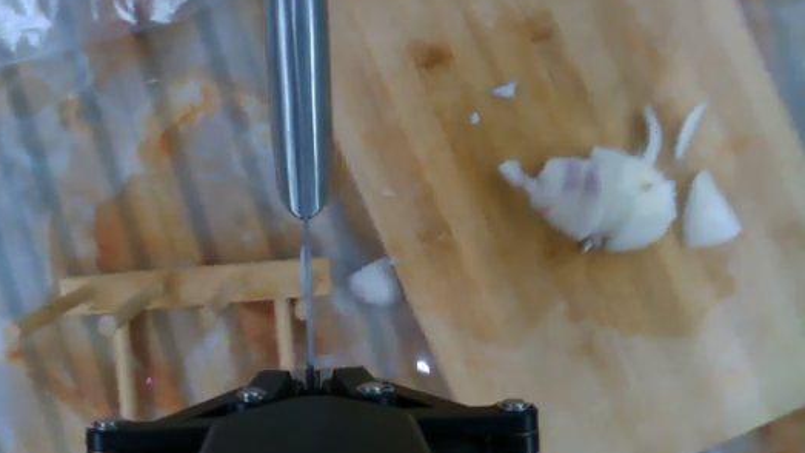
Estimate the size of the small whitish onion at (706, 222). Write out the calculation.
Physical span ≈ 3.4 cm
Edges: (689, 193), (719, 244)
Span in the image = √((719 − 689)² + (244 − 193)²) = 59 px
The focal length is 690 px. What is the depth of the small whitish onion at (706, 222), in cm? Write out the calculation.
Distance from the camera = focal length × physical span ÷ span in the image = 690 × 3.4 ÷ 59 = 39.8 cm
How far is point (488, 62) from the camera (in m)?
0.391
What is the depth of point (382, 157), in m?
0.391
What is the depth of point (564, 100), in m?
0.390
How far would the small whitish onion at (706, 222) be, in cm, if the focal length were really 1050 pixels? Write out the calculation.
Distance from the camera = focal length × physical span ÷ span in the image = 1050 × 3.4 ÷ 59 = 60.5 cm
